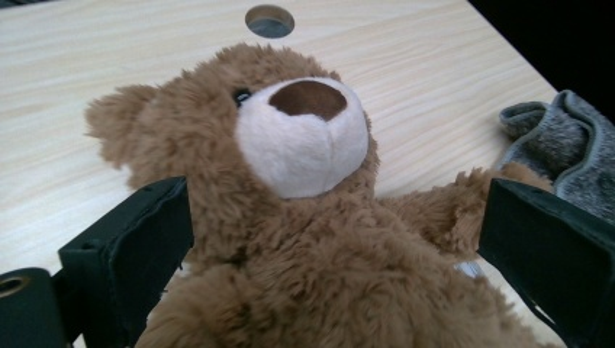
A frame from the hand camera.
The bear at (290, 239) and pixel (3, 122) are 24.5 cm apart.
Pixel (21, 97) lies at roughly 24.0 cm from the camera.
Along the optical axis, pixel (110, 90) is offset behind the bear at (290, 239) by 12.3 cm.
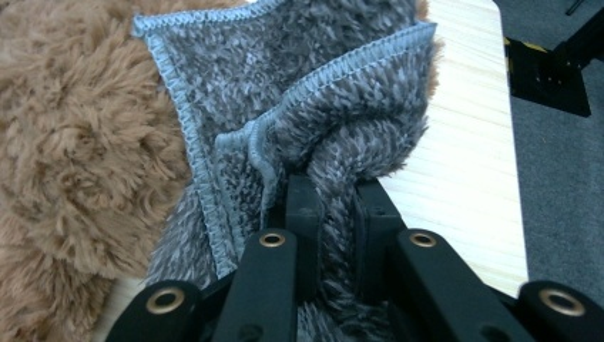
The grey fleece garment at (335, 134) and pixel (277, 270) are 4.3 cm apart.
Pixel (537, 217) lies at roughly 96.0 cm from the camera.
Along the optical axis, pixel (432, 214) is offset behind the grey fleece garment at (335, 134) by 12.3 cm.
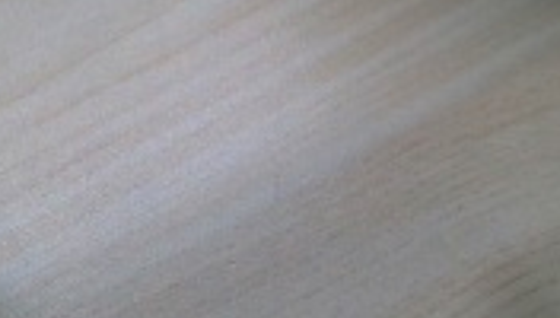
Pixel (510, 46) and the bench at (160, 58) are 6.2 cm apart.
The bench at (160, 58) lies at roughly 12.1 cm from the camera.
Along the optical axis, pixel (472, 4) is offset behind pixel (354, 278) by 2.9 cm.
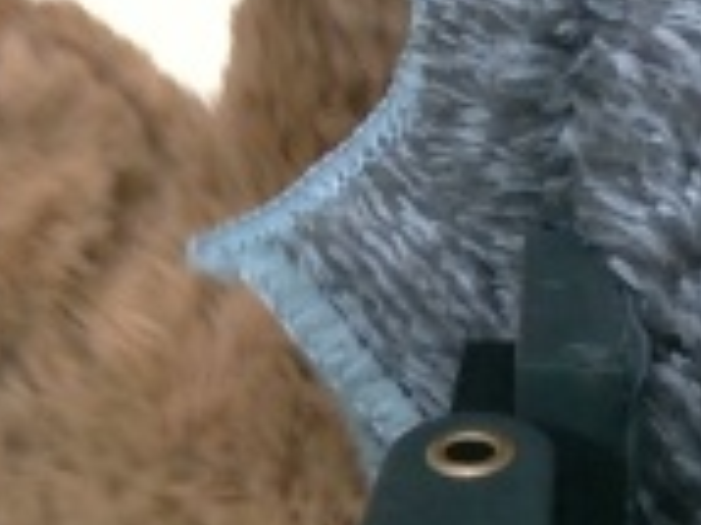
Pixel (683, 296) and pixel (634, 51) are 2.2 cm apart.
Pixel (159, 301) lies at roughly 17.4 cm from the camera.
